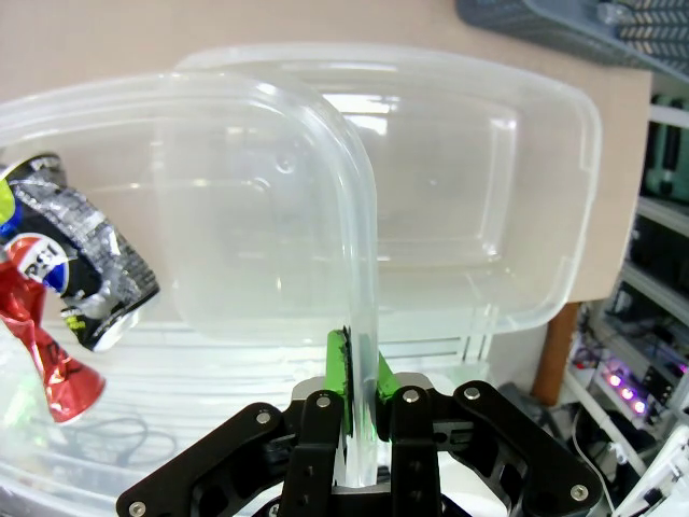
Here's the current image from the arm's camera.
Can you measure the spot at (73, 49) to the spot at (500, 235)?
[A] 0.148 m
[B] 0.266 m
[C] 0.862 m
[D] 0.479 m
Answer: [D]
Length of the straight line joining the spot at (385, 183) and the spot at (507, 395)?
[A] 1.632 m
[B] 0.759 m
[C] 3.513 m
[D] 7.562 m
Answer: [A]
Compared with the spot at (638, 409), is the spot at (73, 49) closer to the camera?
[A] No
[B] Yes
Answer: [B]
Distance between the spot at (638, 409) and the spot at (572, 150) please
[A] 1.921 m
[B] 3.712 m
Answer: [A]
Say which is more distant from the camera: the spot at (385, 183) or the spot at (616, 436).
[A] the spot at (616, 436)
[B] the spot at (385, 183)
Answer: [A]
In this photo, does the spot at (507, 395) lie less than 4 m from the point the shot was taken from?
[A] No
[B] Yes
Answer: [B]
